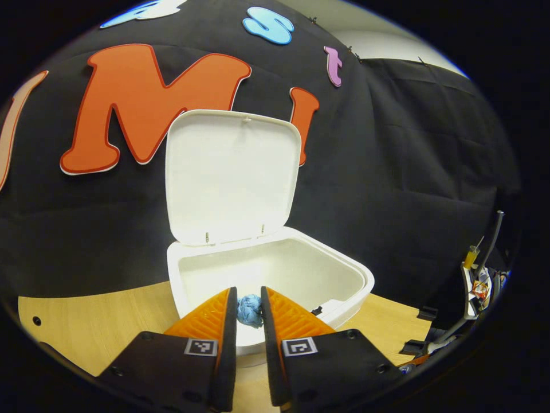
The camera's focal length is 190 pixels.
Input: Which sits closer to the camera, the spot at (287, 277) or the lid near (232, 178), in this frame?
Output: The lid near (232, 178).
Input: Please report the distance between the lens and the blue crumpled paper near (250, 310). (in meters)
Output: 0.11 m.
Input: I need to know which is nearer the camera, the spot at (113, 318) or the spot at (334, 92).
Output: The spot at (113, 318).
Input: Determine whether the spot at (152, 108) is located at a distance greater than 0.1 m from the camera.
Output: Yes.
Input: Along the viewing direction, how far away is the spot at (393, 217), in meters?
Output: 0.64 m.
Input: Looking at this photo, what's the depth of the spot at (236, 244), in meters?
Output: 0.26 m.
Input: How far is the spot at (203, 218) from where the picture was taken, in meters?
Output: 0.22 m.
